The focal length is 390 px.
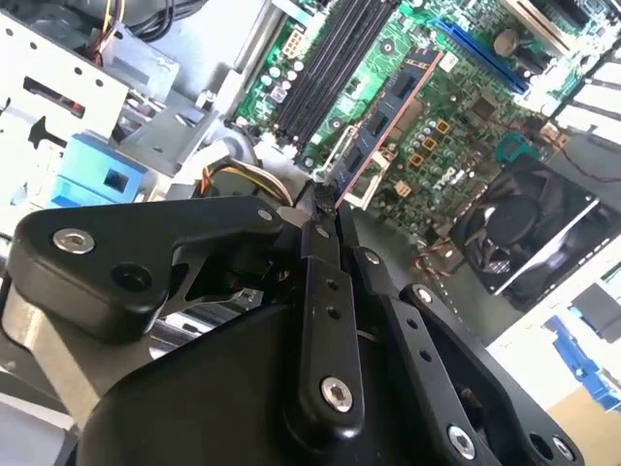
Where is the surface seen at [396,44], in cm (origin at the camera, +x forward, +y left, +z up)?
(31.6, -7.2, 15.6)

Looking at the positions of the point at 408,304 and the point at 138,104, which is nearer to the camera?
the point at 408,304

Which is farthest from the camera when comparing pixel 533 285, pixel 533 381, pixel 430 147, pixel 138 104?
pixel 533 381

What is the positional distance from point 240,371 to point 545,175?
0.292m

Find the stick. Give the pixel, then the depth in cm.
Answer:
(388, 116), 15.2 cm

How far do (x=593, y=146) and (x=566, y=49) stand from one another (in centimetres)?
8.8

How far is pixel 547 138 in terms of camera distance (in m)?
0.331

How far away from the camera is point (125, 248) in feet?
0.246

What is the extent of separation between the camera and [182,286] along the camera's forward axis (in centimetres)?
9.4

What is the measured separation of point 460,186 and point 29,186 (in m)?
0.354

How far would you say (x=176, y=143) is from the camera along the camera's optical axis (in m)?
0.252

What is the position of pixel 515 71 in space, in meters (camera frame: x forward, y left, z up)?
(0.327, -0.178, 0.139)

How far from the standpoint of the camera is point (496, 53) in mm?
322

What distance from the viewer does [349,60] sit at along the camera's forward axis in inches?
12.45

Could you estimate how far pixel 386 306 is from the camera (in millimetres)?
96

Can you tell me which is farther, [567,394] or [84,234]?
[567,394]

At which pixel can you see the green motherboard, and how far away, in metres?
(466,127), 0.354 metres

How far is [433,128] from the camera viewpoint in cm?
35.3

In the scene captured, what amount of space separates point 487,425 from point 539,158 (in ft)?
1.014
